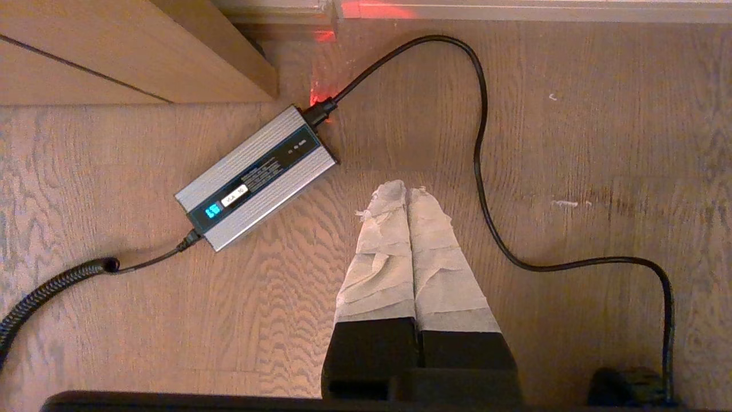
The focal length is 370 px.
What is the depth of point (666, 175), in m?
0.542
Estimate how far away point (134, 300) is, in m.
0.585
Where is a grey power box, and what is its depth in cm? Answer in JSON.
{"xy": [281, 159], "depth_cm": 50.6}
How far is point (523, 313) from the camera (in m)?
0.564
